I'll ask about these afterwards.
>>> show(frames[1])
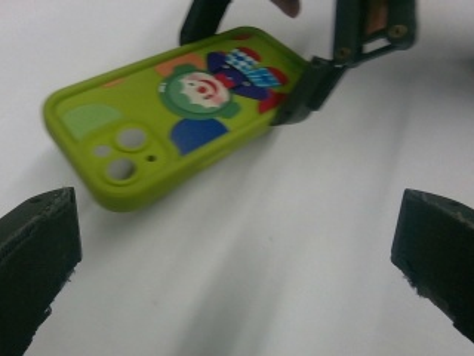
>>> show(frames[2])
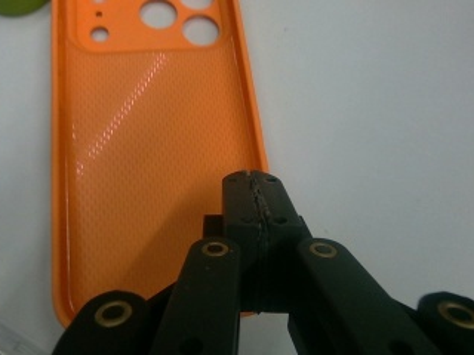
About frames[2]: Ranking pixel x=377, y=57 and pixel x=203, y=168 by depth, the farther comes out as pixel x=377, y=57.
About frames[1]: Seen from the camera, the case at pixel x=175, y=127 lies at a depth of 0.157 metres.
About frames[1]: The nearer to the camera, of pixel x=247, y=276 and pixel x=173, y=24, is pixel x=247, y=276.
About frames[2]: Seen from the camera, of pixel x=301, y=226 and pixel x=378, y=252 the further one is pixel x=378, y=252.
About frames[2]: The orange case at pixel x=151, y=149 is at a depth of 0.123 metres.
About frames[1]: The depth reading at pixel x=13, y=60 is 0.238 metres.
